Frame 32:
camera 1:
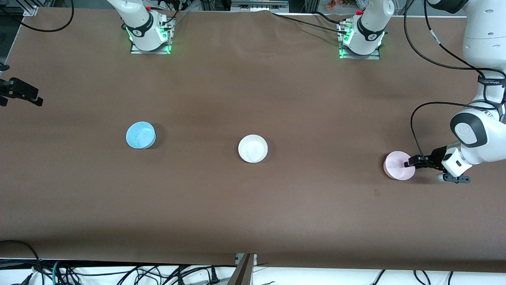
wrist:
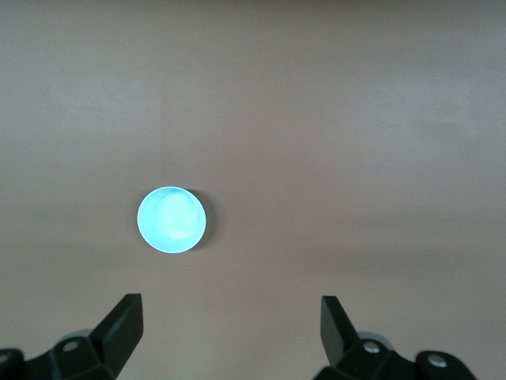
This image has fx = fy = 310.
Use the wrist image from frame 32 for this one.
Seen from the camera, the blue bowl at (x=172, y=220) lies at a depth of 0.576 m.
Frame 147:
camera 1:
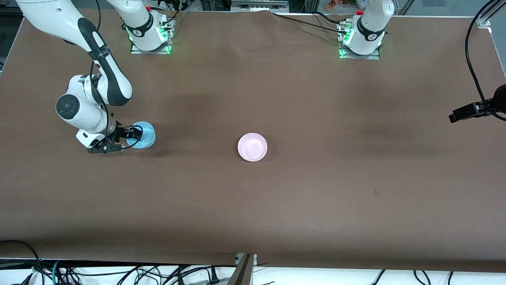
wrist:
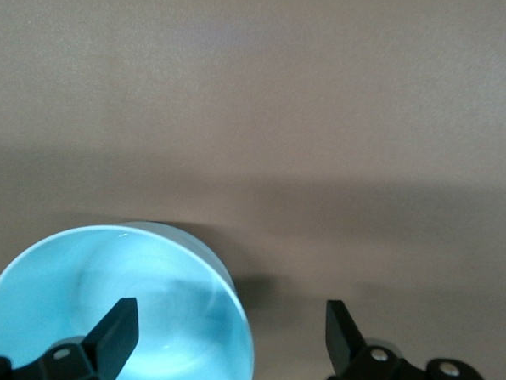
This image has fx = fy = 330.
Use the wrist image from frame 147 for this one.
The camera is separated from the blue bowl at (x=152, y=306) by 0.187 m.
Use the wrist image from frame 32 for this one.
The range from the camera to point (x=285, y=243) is 0.582 m.
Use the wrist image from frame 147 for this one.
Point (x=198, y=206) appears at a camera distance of 0.177 m.
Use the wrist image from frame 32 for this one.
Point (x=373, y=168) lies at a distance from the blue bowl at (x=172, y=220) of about 0.385 m.
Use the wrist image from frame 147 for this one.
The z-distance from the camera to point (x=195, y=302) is 0.185 m.
